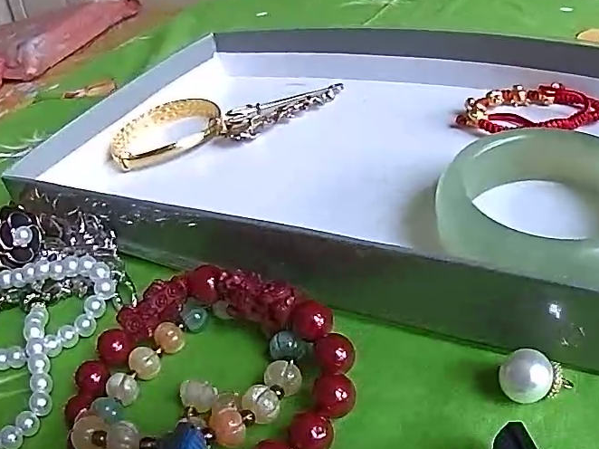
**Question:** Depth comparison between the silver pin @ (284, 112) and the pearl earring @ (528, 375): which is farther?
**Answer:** Probably the silver pin.

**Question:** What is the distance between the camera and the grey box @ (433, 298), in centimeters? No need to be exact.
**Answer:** About 15 centimeters from the camera.

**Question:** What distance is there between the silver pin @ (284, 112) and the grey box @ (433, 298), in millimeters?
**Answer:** Around 156 millimeters, point to point.

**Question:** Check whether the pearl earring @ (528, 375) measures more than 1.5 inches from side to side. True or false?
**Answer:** False.

